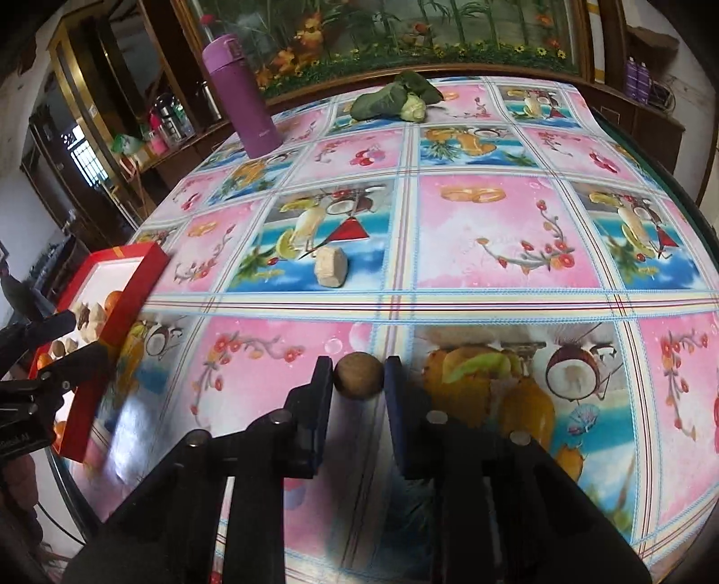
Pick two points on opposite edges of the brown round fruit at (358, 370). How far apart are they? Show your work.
Physical size ≈ 2.1 cm
Opposite edges: (358, 351), (358, 399)
Apparent size = 399 - 351 = 48 px
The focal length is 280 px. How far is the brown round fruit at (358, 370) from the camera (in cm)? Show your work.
Depth = focal length × physical size / apparent size = 280 × 2.1 / 48 = 12.2 cm
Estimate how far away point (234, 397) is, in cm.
13.7
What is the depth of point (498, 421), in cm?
9.8
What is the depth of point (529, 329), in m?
0.118
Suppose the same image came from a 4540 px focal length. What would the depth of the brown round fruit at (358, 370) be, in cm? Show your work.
Depth = focal length × physical size / apparent size = 4540 × 2.1 / 48 = 198.6 cm
